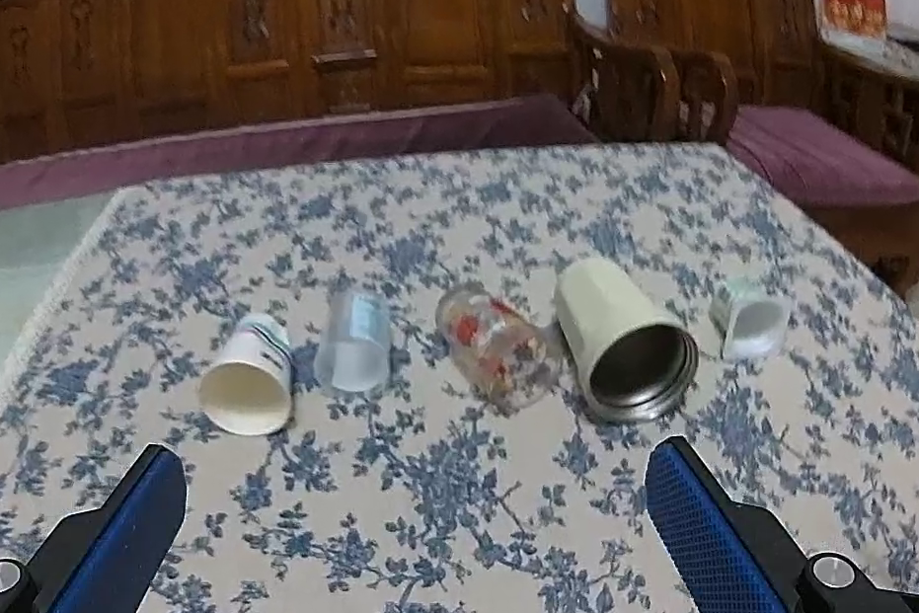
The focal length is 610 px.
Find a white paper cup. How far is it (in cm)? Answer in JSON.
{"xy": [246, 395], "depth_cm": 43.4}
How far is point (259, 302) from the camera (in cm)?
60.1
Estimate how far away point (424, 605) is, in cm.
32.3
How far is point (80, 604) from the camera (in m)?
0.07
